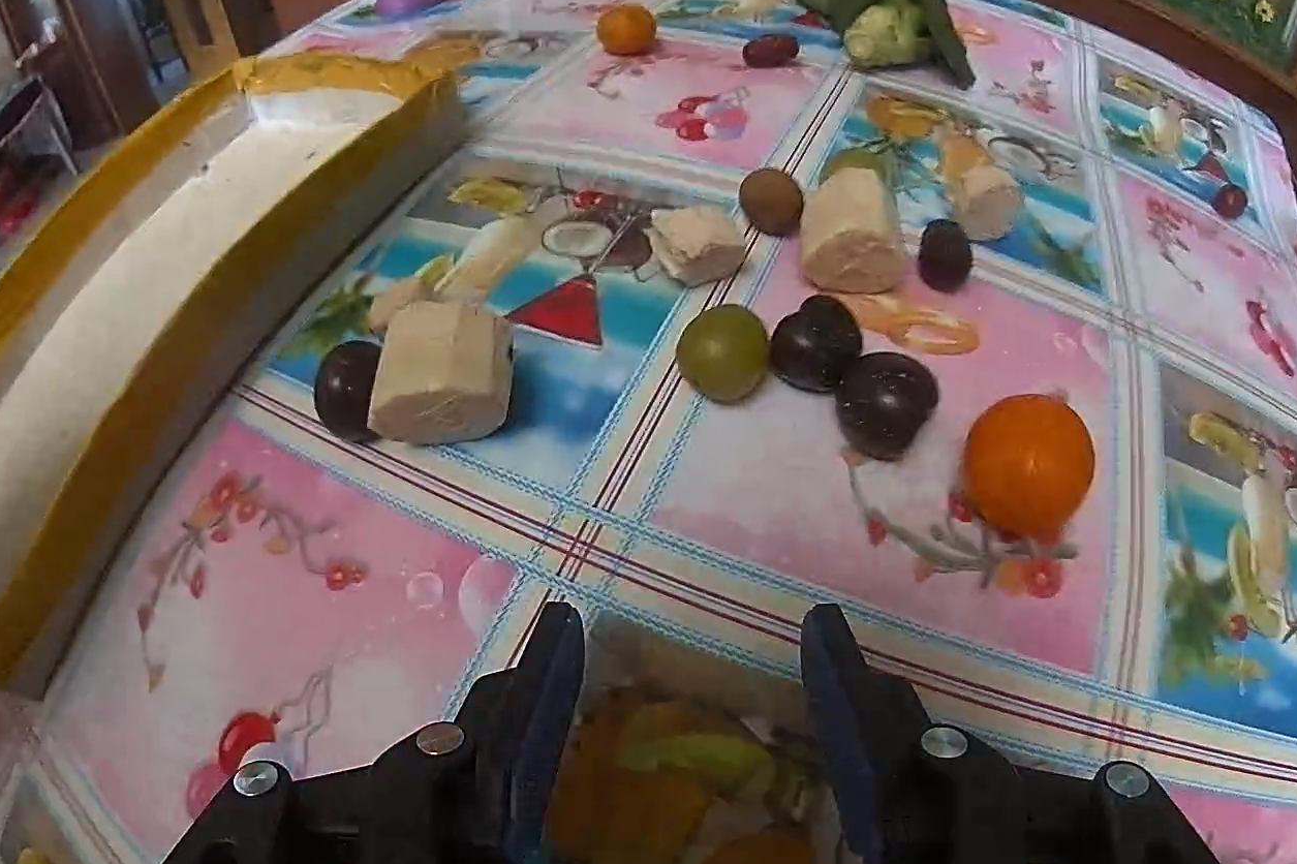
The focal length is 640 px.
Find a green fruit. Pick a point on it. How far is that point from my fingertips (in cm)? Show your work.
Where the fingertips would meet: pixel (691, 630), depth ≈ 12.9 cm
Green fruit: pixel (721, 350), depth ≈ 16.0 cm
Ahead = object depth − fingertip depth = 16.0 − 12.9 = 3.1 cm
Right of the fingertips ≈ 0.8 cm
Down from the fingertips ≈ -6.3 cm
Total distance = √(ahead² + right² + down²) = √(3.1² + 0.8² + (-6.3)²) = 7.1 cm
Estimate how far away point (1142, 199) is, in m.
0.244
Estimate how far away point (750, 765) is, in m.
0.123
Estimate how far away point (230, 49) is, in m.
1.345
